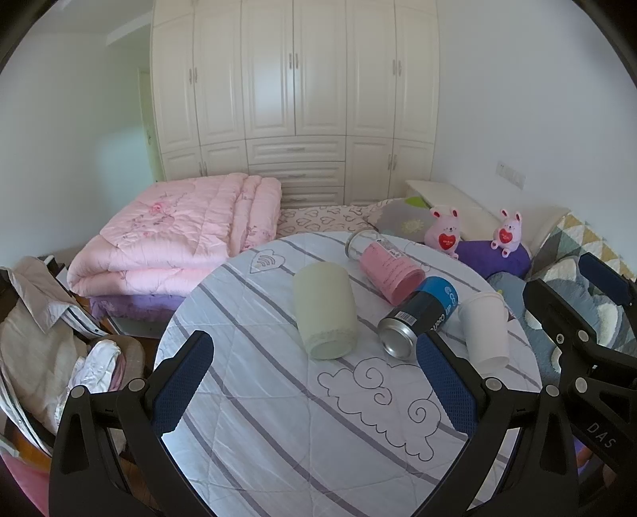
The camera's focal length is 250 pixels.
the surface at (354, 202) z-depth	2.04 m.
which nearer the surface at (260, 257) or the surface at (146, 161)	The surface at (260, 257).
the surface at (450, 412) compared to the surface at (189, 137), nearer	The surface at (450, 412).
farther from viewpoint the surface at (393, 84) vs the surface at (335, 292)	The surface at (393, 84).
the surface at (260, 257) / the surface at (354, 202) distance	1.74 m.
